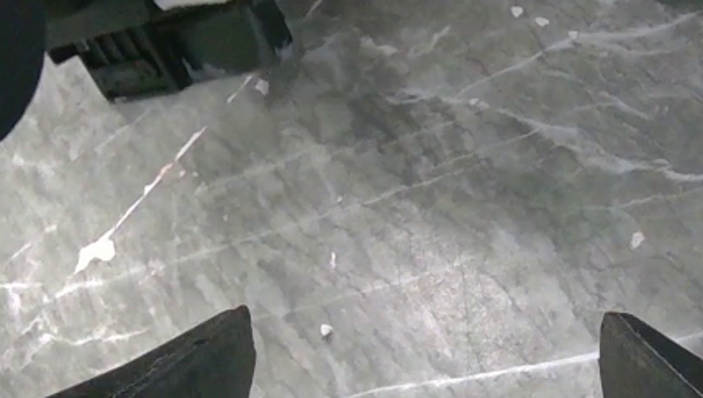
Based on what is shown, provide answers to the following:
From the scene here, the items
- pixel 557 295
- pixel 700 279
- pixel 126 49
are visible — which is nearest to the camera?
pixel 700 279

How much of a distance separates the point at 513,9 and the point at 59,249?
276 mm

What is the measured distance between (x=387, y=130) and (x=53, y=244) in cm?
21.9

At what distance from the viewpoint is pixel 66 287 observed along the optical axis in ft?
1.301

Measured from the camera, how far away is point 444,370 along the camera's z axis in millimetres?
258

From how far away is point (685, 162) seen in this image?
0.214 m

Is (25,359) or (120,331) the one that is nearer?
(120,331)

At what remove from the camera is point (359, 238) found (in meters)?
0.287

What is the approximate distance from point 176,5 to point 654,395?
0.158 m

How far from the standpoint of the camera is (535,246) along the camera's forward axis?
24.2cm

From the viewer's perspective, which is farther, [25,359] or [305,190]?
[25,359]

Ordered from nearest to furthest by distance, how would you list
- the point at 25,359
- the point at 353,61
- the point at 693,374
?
the point at 693,374 → the point at 353,61 → the point at 25,359

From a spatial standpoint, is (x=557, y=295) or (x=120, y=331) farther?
(x=120, y=331)

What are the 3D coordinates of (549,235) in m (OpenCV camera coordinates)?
(0.069, 0.012, 0.239)

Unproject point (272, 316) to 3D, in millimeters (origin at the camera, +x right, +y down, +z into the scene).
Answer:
(-33, 51, 310)

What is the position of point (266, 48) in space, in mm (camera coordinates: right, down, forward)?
(-26, -47, 231)

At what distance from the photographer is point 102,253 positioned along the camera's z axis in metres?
0.382

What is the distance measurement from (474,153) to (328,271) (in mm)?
80

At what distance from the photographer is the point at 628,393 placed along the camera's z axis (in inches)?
4.60

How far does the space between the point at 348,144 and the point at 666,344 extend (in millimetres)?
198

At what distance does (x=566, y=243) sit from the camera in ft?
0.773

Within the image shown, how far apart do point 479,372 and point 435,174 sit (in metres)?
0.076

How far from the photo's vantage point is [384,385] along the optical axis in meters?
0.273
